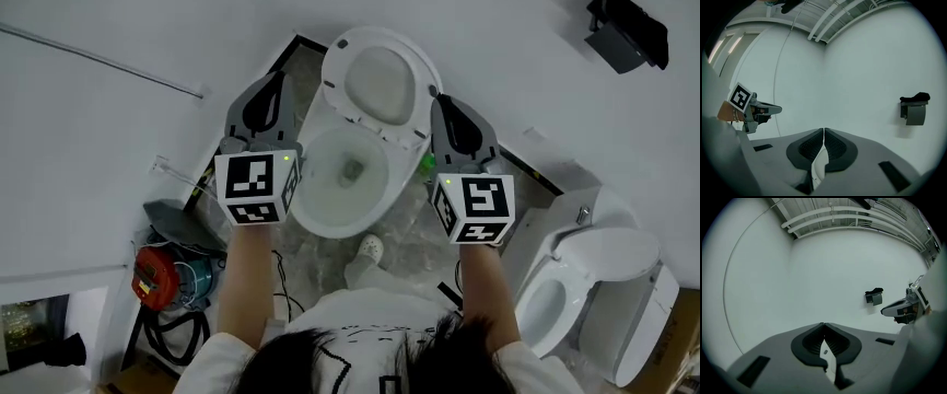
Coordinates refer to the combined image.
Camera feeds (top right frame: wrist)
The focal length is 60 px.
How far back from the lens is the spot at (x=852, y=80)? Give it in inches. roughly 23.7 inches
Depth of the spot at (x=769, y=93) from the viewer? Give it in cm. roughly 62.2 centimetres
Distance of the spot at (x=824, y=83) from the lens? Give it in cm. roughly 108.9 centimetres
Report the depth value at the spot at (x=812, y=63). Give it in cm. roughly 107.7 centimetres
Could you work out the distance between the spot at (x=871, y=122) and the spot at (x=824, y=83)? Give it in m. roughly 0.940 metres
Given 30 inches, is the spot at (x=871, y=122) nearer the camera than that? yep
